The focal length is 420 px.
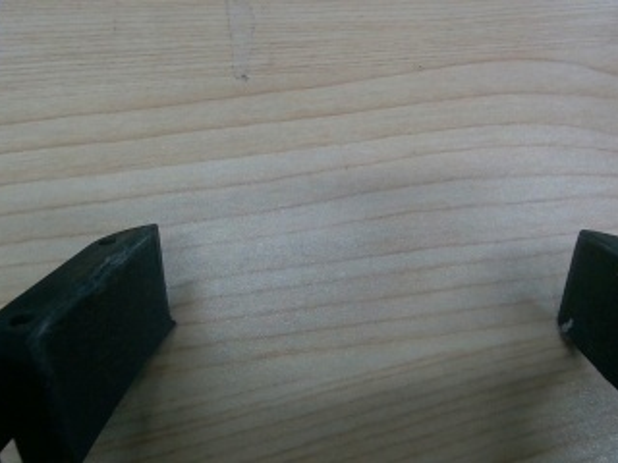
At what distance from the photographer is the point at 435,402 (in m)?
0.089

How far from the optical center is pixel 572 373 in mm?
90

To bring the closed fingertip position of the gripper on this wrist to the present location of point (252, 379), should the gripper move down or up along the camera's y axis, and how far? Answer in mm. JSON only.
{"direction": "down", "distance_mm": 25}

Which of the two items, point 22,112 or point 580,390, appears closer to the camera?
point 580,390

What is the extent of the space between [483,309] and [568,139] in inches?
2.35

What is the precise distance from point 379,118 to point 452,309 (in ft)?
0.191

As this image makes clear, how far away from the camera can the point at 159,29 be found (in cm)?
13.9

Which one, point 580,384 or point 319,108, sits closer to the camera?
point 580,384

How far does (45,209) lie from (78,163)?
0.015 m

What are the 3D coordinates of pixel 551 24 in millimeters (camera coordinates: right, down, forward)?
(81, -70, 137)

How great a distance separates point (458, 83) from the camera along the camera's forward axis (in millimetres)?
127

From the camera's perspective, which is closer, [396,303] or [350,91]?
[396,303]

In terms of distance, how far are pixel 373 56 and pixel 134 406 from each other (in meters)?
0.117

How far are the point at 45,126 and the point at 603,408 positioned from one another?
6.26 inches

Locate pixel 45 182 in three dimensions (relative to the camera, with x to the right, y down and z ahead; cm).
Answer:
(-7.1, -1.3, 11.5)

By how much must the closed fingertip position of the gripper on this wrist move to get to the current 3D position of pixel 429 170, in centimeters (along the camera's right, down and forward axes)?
(1.9, -2.4, 0.1)

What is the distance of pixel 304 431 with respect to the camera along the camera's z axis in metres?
0.087

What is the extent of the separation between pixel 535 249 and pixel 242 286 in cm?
7.3

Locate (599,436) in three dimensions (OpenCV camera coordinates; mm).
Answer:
(61, 43, 85)

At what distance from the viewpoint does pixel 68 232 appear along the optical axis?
108 mm

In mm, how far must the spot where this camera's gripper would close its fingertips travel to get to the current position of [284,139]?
40

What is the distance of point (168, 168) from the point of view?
0.380 ft

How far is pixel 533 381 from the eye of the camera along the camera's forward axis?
9.0 cm

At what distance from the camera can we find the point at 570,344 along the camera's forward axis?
0.093 m

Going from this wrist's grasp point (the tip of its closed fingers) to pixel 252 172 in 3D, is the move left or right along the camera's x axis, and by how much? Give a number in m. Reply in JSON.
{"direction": "left", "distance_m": 0.029}
